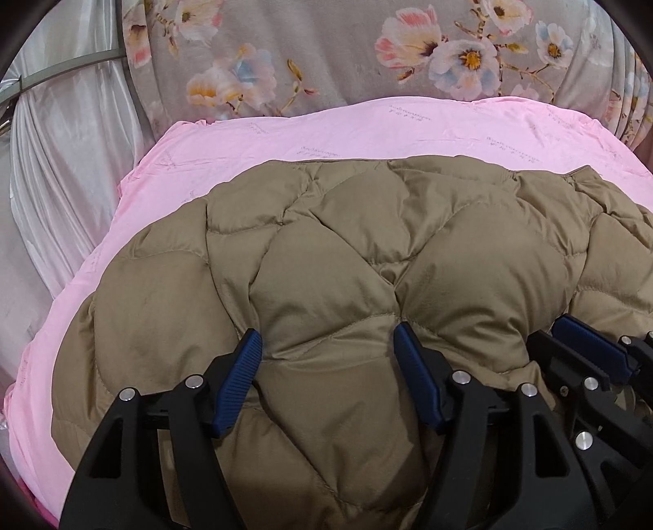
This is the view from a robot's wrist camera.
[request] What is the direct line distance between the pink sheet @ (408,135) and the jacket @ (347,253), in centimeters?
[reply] 37.0 centimeters.
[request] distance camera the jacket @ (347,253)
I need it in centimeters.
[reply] 12.5 centimeters.
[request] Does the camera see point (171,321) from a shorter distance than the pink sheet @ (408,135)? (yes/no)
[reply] Yes.
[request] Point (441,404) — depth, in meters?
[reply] 0.063 meters.
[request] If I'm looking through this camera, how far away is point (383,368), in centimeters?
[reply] 9.7 centimeters.
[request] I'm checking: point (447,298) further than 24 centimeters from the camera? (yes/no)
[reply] No.
